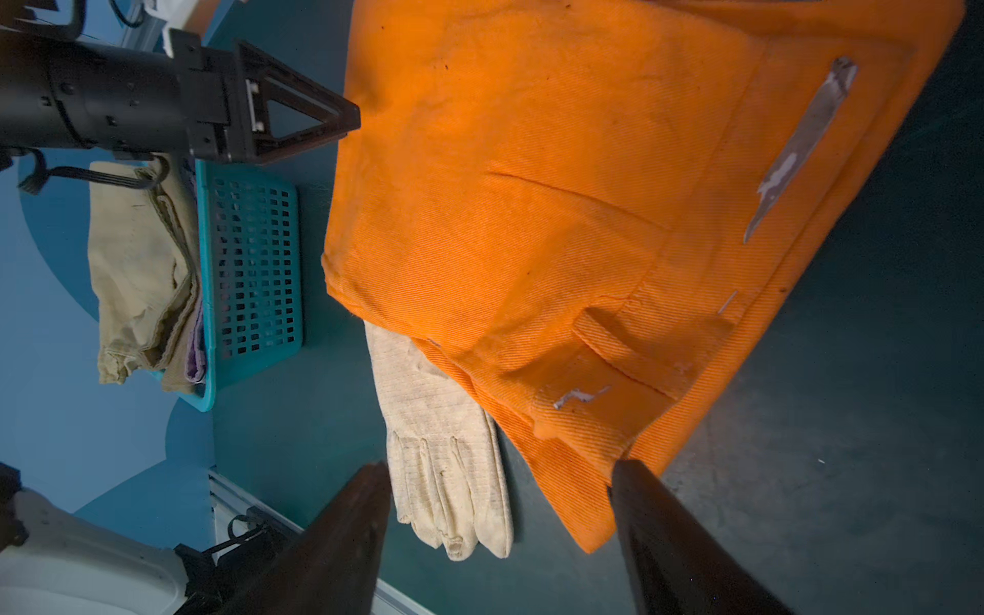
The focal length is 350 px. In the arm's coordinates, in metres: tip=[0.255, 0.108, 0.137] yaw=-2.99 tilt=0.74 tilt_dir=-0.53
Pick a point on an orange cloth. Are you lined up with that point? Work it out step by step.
Orange cloth: at (561, 152)
Going straight down, the gripper lands at: (602, 414)
Gap right in the picture ≈ -0.030 m
Gap up in the picture ≈ 0.125 m
Picture right, in the arm's axes = (cos(yaw), sin(yaw)) = (cos(-2.99), sin(-2.99)) = (-0.989, -0.151)
Picture up, in the arm's axes = (-sin(yaw), cos(yaw)) = (0.151, -0.989)
Move = gap right × picture right + gap up × picture up = -0.030 × (-0.989, -0.151) + 0.125 × (0.151, -0.989) = (0.049, -0.119) m
Goal = tip + move = (0.255, 0.108) + (0.049, -0.119) = (0.304, -0.011) m
Length of the move = √(0.049² + (-0.119)²) = 0.129 m
Lined up (within 0.02 m)? 0.129 ≥ 0.02, so no
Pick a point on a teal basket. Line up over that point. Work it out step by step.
Teal basket: at (247, 203)
Going straight down, the gripper lands at: (602, 414)
Gap right in the picture ≈ -0.364 m
Gap up in the picture ≈ 0.136 m
Picture right, in the arm's axes = (cos(yaw), sin(yaw)) = (cos(-2.99), sin(-2.99)) = (-0.989, -0.151)
Picture up, in the arm's axes = (-sin(yaw), cos(yaw)) = (0.151, -0.989)
Move = gap right × picture right + gap up × picture up = -0.364 × (-0.989, -0.151) + 0.136 × (0.151, -0.989) = (0.381, -0.080) m
Goal = tip + move = (0.255, 0.108) + (0.381, -0.080) = (0.636, 0.028) m
Length of the move = √(0.381² + (-0.080)²) = 0.389 m
Lined up to begin with (within 0.02 m)? 0.389 ≥ 0.02, so no
